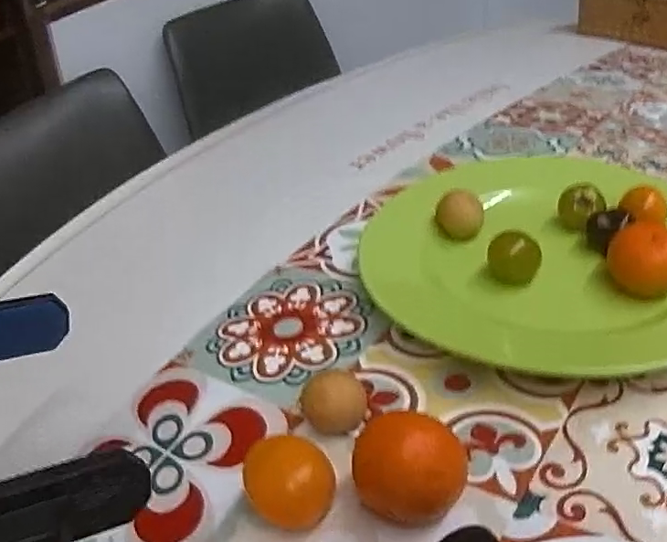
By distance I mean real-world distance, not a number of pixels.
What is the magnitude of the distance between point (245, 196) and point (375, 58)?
1209 millimetres

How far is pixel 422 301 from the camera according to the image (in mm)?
264

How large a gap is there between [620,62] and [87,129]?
32.21 inches

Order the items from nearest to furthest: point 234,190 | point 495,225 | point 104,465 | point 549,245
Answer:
point 104,465
point 549,245
point 495,225
point 234,190

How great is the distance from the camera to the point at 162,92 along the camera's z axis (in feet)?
3.53

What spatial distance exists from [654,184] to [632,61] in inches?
20.59

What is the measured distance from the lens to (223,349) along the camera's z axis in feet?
0.96

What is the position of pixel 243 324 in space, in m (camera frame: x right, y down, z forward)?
(-0.049, 0.027, 0.306)

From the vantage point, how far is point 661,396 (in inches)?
8.02

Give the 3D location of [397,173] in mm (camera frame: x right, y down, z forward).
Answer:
(47, -77, 436)

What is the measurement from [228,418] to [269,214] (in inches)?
7.87

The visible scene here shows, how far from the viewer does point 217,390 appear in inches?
10.49

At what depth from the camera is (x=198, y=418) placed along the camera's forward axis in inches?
9.97

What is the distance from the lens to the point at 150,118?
1.07m

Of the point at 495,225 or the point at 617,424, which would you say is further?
the point at 495,225

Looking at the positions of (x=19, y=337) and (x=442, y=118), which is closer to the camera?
(x=19, y=337)

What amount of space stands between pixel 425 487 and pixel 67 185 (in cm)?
84.6

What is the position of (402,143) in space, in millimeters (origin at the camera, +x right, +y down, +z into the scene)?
(56, -115, 493)

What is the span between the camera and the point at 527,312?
25.8cm

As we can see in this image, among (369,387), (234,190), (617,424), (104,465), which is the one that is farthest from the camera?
(234,190)

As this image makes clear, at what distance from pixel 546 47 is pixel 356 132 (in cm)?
47.2

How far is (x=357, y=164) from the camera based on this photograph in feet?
1.53

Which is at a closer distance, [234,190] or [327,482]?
[327,482]
